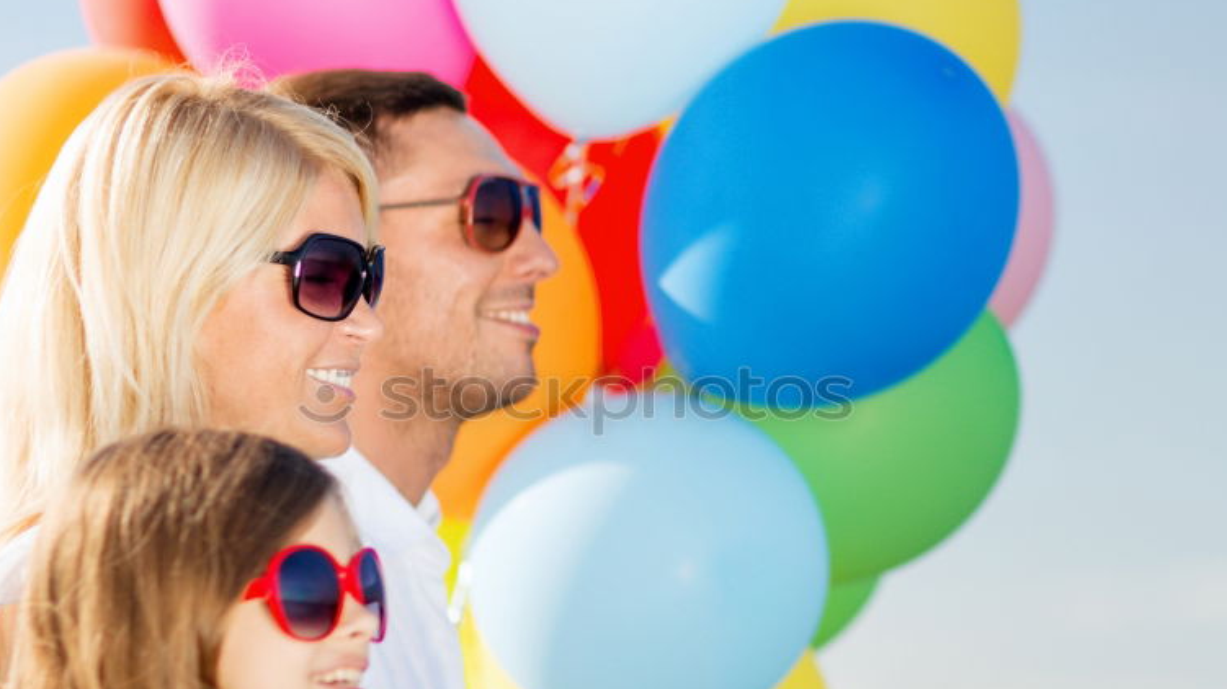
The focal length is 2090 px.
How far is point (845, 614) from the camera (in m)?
3.652
